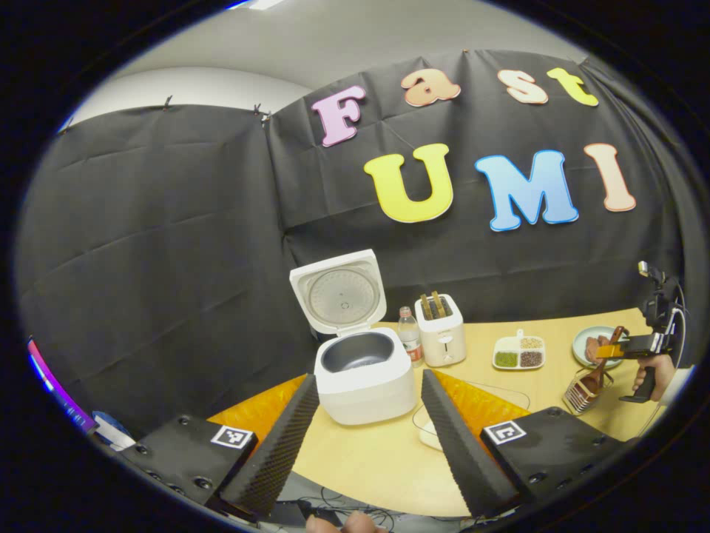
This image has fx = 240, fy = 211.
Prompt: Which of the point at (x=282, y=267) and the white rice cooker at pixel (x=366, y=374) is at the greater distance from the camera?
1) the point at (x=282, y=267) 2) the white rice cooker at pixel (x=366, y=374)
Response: 1) the point at (x=282, y=267)

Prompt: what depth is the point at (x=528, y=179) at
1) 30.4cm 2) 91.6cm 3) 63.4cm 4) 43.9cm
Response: 3) 63.4cm

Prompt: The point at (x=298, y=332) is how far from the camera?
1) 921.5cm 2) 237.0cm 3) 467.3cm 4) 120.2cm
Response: 4) 120.2cm

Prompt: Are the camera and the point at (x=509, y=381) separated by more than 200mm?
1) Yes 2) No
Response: 1) Yes

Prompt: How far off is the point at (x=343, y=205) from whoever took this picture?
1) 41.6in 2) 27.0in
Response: 1) 41.6in

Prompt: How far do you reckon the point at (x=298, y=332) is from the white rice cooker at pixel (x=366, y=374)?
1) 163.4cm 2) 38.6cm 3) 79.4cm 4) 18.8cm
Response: 3) 79.4cm

